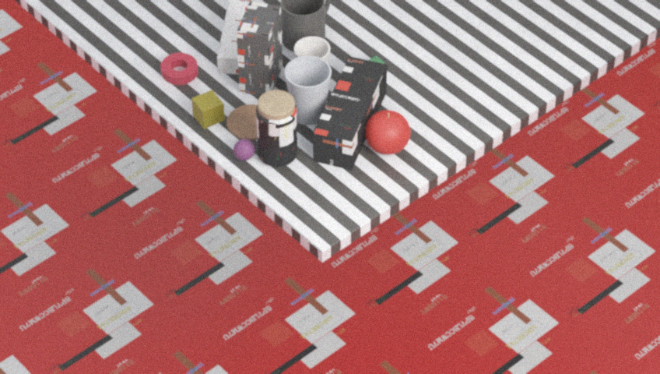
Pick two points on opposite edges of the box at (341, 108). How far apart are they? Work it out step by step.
Physical span ≈ 8.1 cm
Opposite edges: (327, 102), (367, 120)
Span in pixels = √((367 − 327)² + (120 − 102)²) = 44 px
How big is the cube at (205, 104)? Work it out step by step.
Physical span ≈ 6.1 cm
Opposite edges: (201, 93), (214, 124)
Span in pixels = √((214 − 201)² + (124 − 93)²) = 34 px
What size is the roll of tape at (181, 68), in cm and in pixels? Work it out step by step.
Physical span ≈ 6.9 cm
Opposite edges: (161, 68), (197, 68)
Span in pixels = 197 − 161 = 36 px
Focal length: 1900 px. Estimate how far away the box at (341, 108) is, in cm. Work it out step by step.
Distance from the camera = focal length × physical span ÷ span in pixels = 1900 × 8.1 ÷ 44 = 349.8 cm
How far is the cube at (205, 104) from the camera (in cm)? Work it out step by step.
Distance from the camera = focal length × physical span ÷ span in pixels = 1900 × 6.1 ÷ 34 = 340.9 cm
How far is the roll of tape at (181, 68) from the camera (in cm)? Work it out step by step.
Distance from the camera = focal length × physical span ÷ span in pixels = 1900 × 6.9 ÷ 36 = 364.2 cm
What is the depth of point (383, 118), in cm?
347.7
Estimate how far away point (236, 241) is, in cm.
454.2
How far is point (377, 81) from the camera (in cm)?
354.5
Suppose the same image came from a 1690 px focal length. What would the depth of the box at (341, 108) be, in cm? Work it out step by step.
Distance from the camera = focal length × physical span ÷ span in pixels = 1690 × 8.1 ÷ 44 = 311.1 cm
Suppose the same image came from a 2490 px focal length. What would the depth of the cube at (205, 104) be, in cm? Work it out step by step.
Distance from the camera = focal length × physical span ÷ span in pixels = 2490 × 6.1 ÷ 34 = 446.7 cm
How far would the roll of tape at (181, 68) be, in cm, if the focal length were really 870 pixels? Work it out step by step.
Distance from the camera = focal length × physical span ÷ span in pixels = 870 × 6.9 ÷ 36 = 166.8 cm
